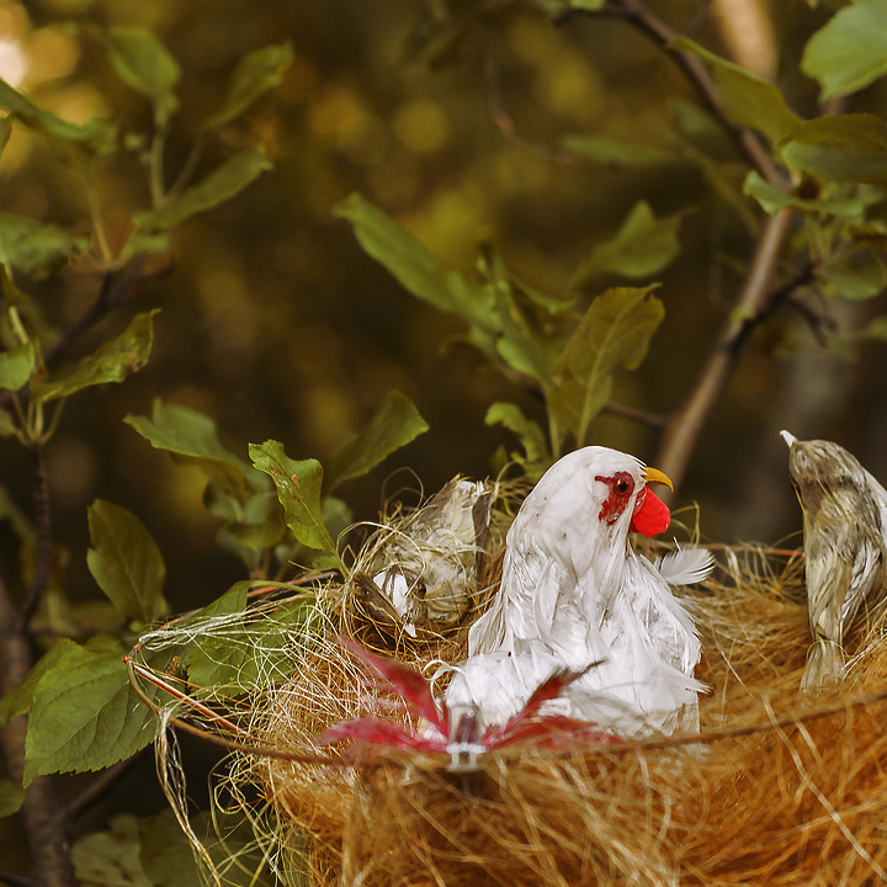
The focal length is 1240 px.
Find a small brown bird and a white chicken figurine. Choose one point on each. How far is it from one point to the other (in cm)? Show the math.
Small brown bird: pixel (839, 546), depth ≈ 46.3 cm
White chicken figurine: pixel (588, 606), depth ≈ 45.8 cm
Offset across the image ≈ 9.7 cm
Depth offset = 46.3 - 45.8 = 0.5 cm
Straight-line distance = sqrt(offset across the image^2 + depth offset^2) = sqrt(9.7^2 + 0.5^2) = 9.7 cm
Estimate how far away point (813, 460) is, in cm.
47.5
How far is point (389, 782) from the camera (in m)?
0.380
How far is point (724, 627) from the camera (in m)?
0.520
